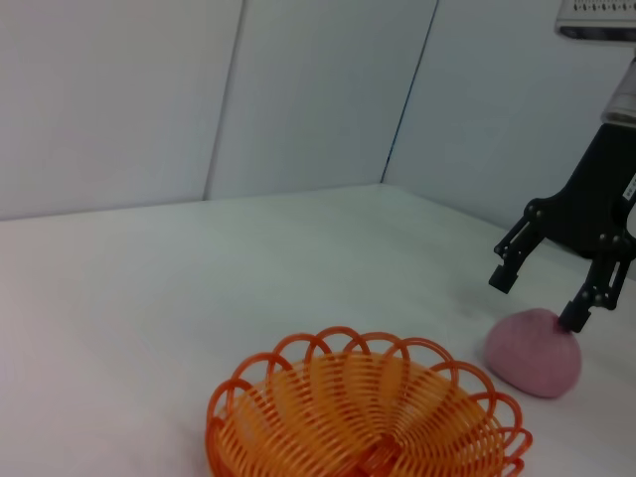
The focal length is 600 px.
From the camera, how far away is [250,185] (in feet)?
2.156

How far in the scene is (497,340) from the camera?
421 millimetres

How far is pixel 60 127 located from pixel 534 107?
563mm

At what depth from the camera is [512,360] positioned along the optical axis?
0.408 metres

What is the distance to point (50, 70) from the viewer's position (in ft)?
1.418

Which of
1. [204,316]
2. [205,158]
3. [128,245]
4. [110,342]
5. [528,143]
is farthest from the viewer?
[528,143]

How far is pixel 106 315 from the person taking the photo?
0.366m

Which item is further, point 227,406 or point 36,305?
point 36,305

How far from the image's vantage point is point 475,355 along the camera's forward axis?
43.9 cm

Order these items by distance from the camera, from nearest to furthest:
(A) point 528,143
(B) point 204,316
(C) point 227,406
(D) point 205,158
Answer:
1. (C) point 227,406
2. (B) point 204,316
3. (D) point 205,158
4. (A) point 528,143

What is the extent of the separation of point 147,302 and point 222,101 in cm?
24.9

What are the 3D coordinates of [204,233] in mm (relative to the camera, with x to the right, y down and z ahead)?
(-94, -7, 530)

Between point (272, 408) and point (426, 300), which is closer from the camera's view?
point (272, 408)

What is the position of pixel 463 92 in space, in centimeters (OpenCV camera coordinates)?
(20.1, -19.7, 80.6)

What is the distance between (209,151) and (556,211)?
1.063ft

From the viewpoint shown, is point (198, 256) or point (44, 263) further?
point (198, 256)

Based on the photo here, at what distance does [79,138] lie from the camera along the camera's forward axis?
47.3 cm

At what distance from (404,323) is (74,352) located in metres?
0.239

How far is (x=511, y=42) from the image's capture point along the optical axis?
0.763m

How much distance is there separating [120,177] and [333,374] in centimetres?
29.1

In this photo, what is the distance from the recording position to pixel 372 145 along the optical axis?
0.822 meters

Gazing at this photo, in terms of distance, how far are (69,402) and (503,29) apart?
0.686 metres

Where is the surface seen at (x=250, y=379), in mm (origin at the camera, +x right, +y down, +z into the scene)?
(-34, 78, 341)
